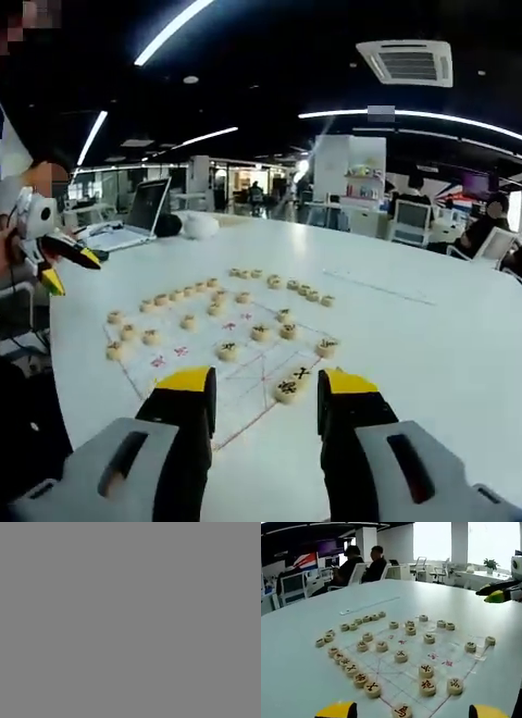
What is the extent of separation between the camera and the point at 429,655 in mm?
300

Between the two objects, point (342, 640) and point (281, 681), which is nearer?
point (281, 681)

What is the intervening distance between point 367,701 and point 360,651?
140mm

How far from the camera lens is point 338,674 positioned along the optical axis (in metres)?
0.27

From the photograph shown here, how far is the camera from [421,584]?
1.04m

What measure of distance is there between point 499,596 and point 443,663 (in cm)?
20.5

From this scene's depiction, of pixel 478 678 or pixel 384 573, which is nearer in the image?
pixel 478 678

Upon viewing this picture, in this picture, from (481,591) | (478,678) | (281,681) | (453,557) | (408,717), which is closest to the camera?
(408,717)

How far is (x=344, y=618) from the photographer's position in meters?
0.54

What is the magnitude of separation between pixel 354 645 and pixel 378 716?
0.20 m

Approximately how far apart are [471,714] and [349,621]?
46.9 centimetres

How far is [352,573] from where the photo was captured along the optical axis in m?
1.96

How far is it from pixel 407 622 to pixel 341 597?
22.50 inches

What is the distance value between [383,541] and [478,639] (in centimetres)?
680.8

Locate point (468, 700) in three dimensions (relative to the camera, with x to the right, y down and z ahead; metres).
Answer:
(0.110, 0.116, 0.184)

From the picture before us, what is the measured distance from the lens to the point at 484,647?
30.5cm

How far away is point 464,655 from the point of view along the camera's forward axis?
28.7cm

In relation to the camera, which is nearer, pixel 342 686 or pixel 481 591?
pixel 342 686

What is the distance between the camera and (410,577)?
4.46m

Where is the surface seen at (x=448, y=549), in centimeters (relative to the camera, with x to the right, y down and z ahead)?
(174.8, -229.7, 439.6)

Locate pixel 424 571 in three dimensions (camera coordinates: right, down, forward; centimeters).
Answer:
(94.8, -146.1, 446.8)

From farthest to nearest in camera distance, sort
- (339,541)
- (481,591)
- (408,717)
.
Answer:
(339,541)
(481,591)
(408,717)

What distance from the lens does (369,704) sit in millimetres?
199
